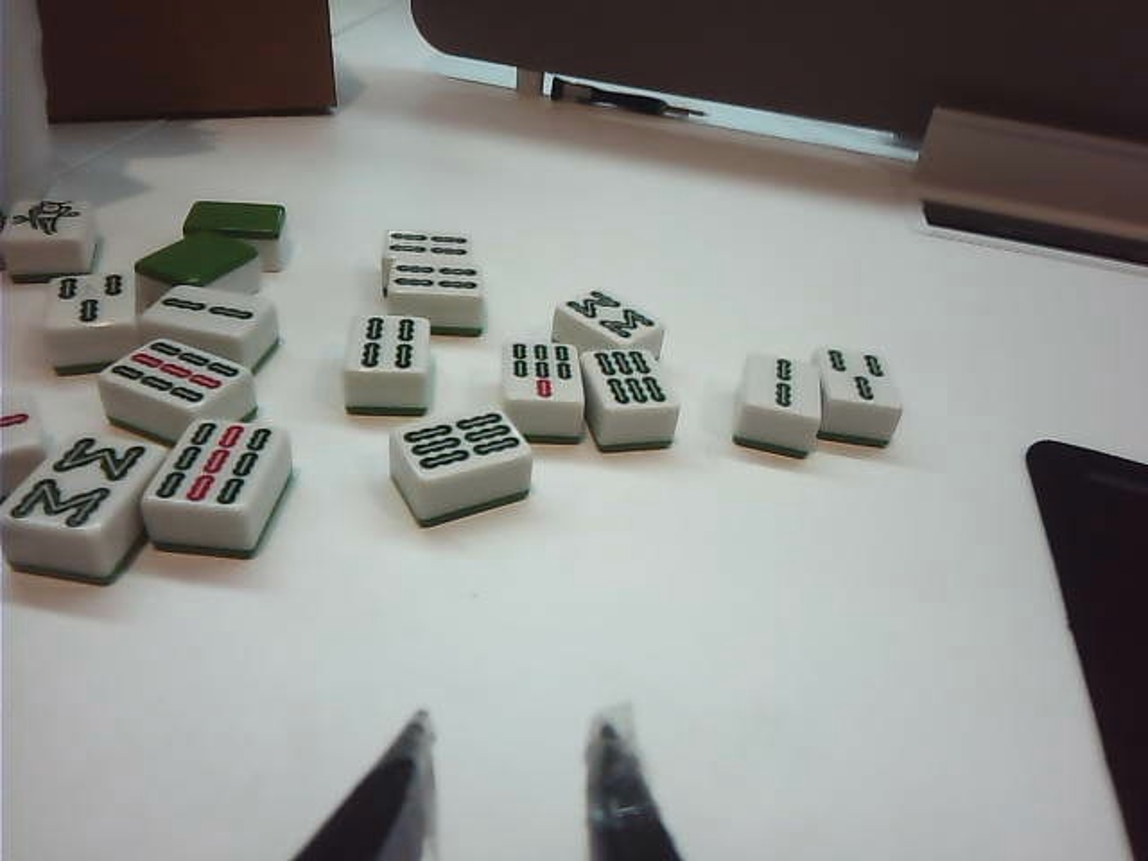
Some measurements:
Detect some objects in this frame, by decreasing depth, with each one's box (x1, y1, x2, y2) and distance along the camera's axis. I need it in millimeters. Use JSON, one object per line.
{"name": "brown box", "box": [38, 0, 337, 122], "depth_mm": 526}
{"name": "green mahjong tile", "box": [183, 201, 285, 240], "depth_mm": 415}
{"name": "white mahjong tile", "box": [382, 230, 472, 296], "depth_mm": 411}
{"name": "white mahjong tile", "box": [387, 258, 486, 337], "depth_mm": 380}
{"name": "green mahjong tile", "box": [135, 233, 258, 287], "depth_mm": 379}
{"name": "white mahjong tile", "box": [0, 201, 97, 282], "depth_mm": 376}
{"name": "white mahjong tile", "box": [552, 291, 664, 357], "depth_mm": 374}
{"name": "white mahjong tile", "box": [813, 348, 902, 447], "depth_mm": 348}
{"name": "white mahjong tile", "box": [734, 353, 822, 457], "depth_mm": 337}
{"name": "white mahjong tile", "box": [140, 285, 280, 371], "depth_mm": 334}
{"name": "white mahjong tile", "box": [343, 316, 432, 414], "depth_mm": 330}
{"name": "white mahjong tile", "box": [502, 341, 585, 443], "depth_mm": 328}
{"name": "white mahjong tile", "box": [43, 273, 140, 375], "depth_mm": 326}
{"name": "white mahjong tile", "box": [581, 350, 680, 452], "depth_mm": 324}
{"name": "white mahjong tile", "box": [97, 339, 257, 445], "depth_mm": 299}
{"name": "white mahjong tile", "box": [389, 409, 533, 527], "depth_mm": 280}
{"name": "white mahjong tile", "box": [0, 391, 48, 499], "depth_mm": 267}
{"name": "white mahjong tile", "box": [142, 420, 292, 558], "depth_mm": 262}
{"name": "white mahjong tile", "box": [0, 436, 165, 585], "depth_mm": 244}

